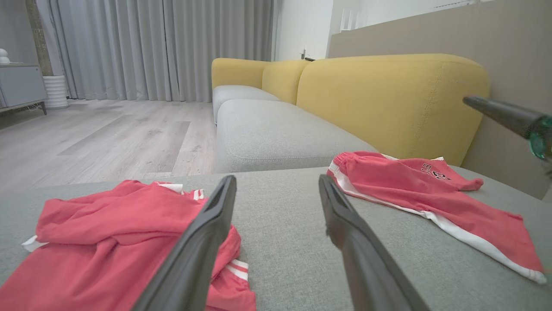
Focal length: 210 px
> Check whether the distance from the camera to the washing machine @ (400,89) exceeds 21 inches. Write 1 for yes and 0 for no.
I can't tell, because I don't see any washing machine.
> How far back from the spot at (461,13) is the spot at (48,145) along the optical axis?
21.6 inches.
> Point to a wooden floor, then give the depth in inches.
(107,138), 61.2 inches
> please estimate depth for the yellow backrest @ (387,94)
Estimated at 31.1 inches.
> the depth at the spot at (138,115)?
The depth is 89.1 inches.
